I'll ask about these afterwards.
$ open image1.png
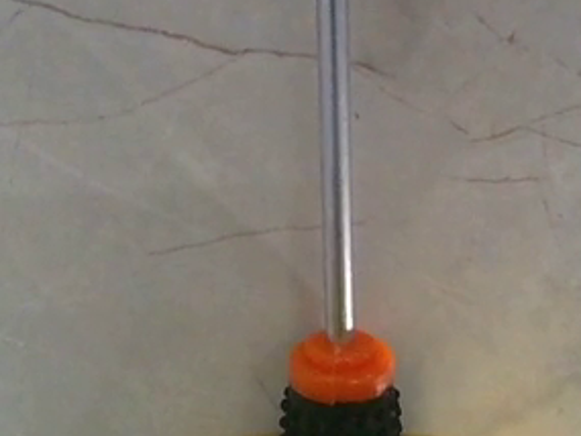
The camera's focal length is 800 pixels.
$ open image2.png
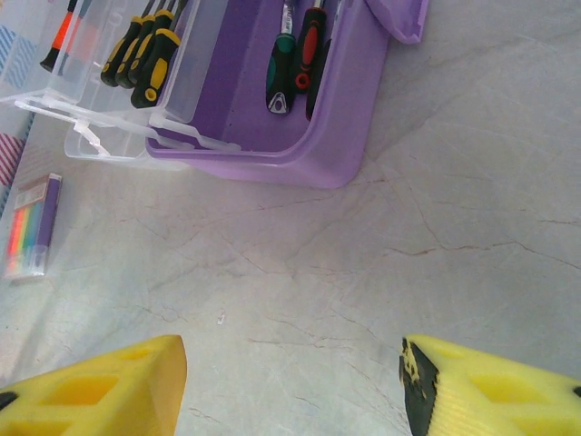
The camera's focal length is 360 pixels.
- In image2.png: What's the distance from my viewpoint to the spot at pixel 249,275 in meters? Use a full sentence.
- The depth of the spot at pixel 249,275 is 0.272 m.
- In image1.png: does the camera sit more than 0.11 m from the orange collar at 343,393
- no
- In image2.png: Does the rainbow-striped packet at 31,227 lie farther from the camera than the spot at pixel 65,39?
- yes
